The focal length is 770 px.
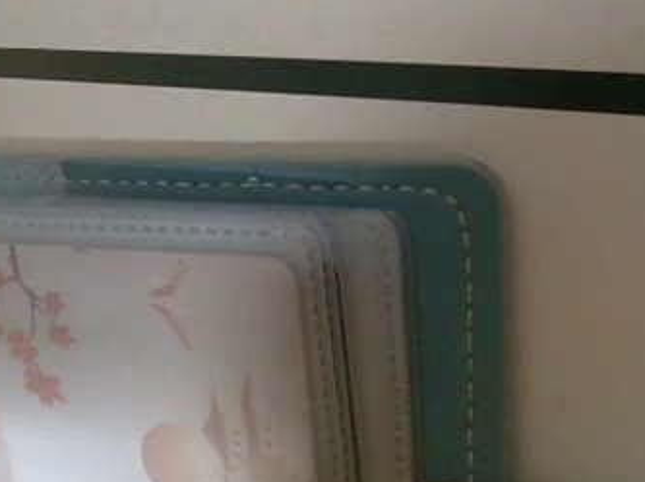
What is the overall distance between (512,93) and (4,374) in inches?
2.97

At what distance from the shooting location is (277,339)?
0.087m

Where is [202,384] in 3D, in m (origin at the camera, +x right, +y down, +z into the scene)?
(-0.014, 0.017, 0.092)

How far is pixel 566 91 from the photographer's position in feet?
0.244

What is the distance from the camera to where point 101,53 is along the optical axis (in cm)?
9.6

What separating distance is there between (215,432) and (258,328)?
0.053ft

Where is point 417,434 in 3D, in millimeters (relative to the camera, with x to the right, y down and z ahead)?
(11, 22, 88)

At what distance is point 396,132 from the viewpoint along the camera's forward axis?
8.3 cm

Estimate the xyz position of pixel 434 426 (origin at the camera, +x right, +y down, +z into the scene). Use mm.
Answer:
(13, 21, 88)

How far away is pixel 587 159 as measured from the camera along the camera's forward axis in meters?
0.076

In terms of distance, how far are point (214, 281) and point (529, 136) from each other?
3.8 cm

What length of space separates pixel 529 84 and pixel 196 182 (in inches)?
1.68

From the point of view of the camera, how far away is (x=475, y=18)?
0.249 feet

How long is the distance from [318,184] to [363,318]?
0.016 meters

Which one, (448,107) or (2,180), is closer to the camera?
(448,107)

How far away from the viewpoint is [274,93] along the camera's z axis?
0.289 ft

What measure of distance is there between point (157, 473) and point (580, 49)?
0.236 feet

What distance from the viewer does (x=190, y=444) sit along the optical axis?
96 millimetres

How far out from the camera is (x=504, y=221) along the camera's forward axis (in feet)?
0.267

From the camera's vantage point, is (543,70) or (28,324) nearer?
(543,70)
